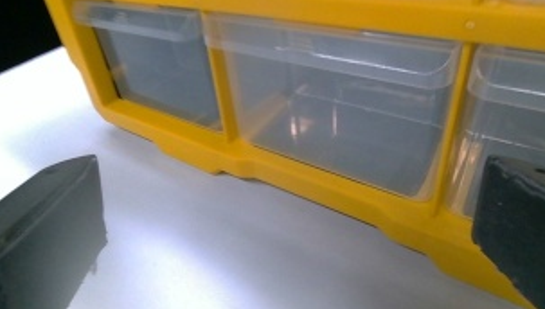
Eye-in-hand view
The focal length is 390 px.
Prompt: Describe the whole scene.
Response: A yellow cabinet with clear plastic drawers stands on a pale surface, tilted in the view. Dark gripper fingers reach in from the left and right edges. The drawers that can be seen look empty.

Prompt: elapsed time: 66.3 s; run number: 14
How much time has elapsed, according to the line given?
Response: The elapsed time is 66.3 s.

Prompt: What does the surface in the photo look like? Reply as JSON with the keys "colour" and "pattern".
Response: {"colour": "white or pale grey", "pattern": "plain"}

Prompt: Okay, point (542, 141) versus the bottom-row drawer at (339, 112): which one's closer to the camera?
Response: Point (542, 141).

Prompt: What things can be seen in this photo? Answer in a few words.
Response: Yellow drawer cabinet, clear drawers, dark gripper fingers

